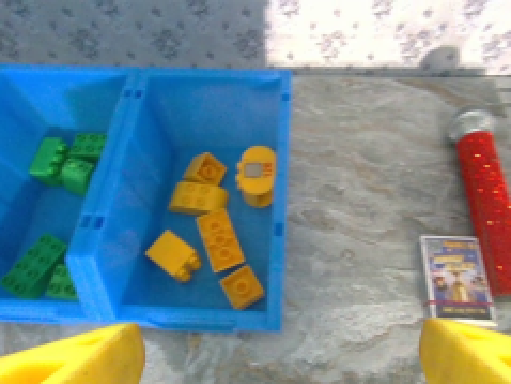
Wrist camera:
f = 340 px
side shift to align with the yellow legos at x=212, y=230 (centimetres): 6.9 to the left
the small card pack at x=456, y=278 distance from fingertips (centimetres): 30.1
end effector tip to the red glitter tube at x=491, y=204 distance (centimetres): 34.3
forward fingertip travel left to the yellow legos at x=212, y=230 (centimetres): 23.8
